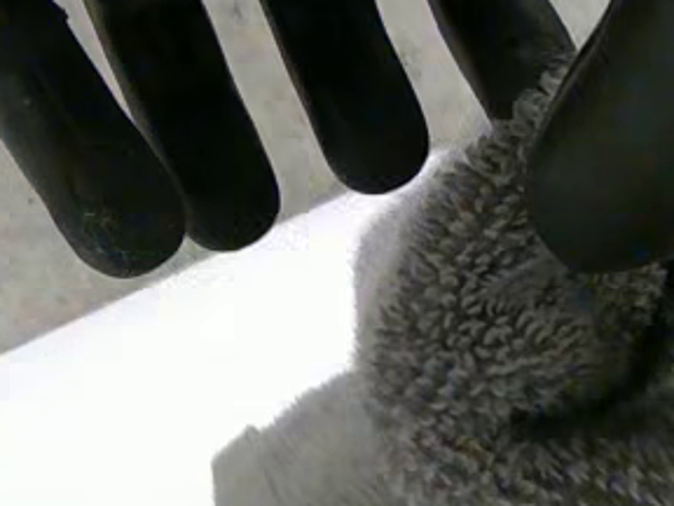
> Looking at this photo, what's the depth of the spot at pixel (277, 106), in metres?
0.664
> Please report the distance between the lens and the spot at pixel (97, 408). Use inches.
17.7
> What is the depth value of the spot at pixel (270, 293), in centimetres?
52.0
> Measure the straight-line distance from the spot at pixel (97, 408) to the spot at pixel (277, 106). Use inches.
11.4
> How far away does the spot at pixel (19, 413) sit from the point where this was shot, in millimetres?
481
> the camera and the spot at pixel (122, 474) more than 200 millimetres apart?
yes
